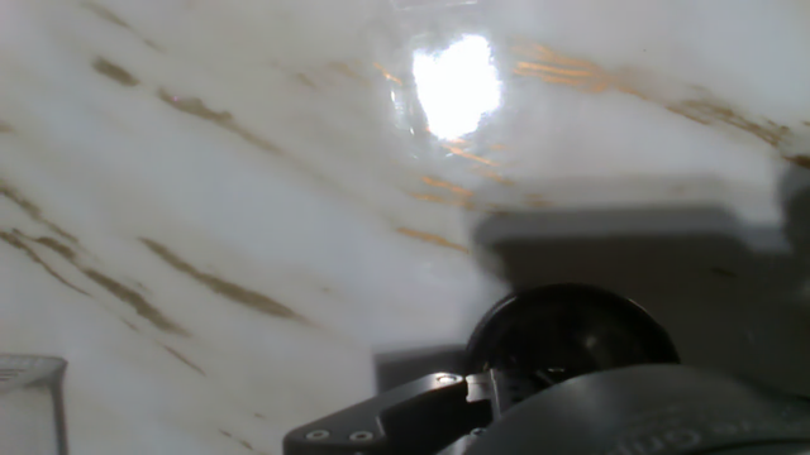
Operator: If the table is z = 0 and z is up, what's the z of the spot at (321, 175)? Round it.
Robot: It's 0 cm up.
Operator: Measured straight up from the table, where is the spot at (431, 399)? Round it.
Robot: Its height is 9 cm.
